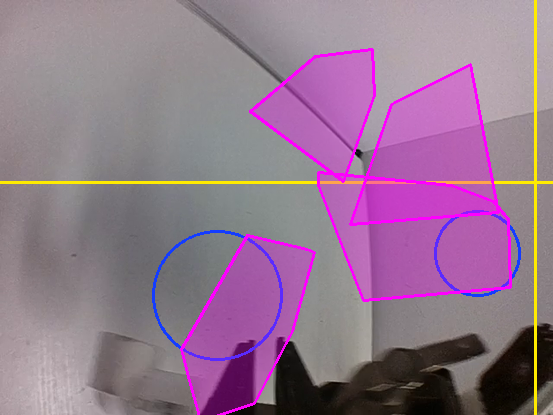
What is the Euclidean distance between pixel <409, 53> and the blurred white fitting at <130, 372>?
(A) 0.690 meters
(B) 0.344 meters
A
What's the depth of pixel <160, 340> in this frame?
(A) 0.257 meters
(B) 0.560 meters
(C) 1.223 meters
A
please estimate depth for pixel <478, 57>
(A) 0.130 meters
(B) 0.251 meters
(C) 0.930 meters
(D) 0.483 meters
D
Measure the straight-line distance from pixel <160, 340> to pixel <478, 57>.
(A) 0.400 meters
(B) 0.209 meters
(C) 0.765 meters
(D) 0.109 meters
C
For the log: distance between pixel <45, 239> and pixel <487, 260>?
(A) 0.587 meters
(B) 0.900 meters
B
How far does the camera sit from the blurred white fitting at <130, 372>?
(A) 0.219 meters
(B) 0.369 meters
A
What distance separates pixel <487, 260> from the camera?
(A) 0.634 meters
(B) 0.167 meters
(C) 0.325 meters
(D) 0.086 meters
A
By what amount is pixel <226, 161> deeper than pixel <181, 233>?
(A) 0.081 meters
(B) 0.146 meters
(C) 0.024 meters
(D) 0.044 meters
A
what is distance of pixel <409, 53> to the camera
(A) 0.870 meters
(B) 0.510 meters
B
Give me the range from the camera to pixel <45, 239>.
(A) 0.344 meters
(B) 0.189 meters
B
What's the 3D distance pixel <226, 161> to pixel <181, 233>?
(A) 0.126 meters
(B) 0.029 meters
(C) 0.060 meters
A
